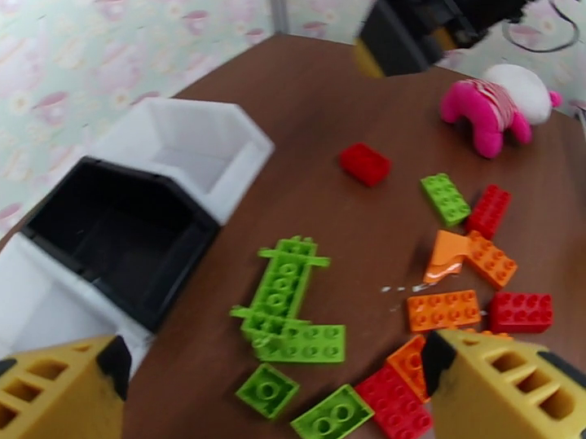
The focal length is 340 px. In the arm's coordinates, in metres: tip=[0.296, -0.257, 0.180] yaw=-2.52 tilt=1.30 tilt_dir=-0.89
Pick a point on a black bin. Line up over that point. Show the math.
Black bin: pixel (179, 273)
Spot straight below the gripper: (310, 425)
Gap right in the picture ≈ -0.101 m
Gap up in the picture ≈ 0.125 m
Picture right, in the arm's axes = (cos(yaw), sin(yaw)) = (cos(-2.52), sin(-2.52)) = (-0.813, -0.582)
Picture up, in the arm's axes = (-sin(yaw), cos(yaw)) = (0.582, -0.813)
Move = gap right * picture right + gap up * picture up = -0.101 * (-0.813, -0.582) + 0.125 * (0.582, -0.813) = (0.155, -0.043) m
Goal = tip + move = (0.296, -0.257) + (0.155, -0.043) = (0.451, -0.300) m
Length of the move = sqrt(0.155^2 + (-0.043)^2) = 0.161 m
Lined up already (within 0.02 m)? 0.161 >= 0.02, so no
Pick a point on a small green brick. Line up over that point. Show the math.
Small green brick: pixel (266, 388)
Spot straight below the gripper: (310, 425)
Gap right in the picture ≈ -0.031 m
Gap up in the picture ≈ 0.032 m
Picture right, in the arm's axes = (cos(yaw), sin(yaw)) = (cos(-2.52), sin(-2.52)) = (-0.813, -0.582)
Picture up, in the arm's axes = (-sin(yaw), cos(yaw)) = (0.582, -0.813)
Move = gap right * picture right + gap up * picture up = -0.031 * (-0.813, -0.582) + 0.032 * (0.582, -0.813) = (0.044, -0.008) m
Goal = tip + move = (0.296, -0.257) + (0.044, -0.008) = (0.340, -0.265) m
Length of the move = sqrt(0.044^2 + (-0.008)^2) = 0.045 m
Lined up already (within 0.02 m)? 0.045 >= 0.02, so no
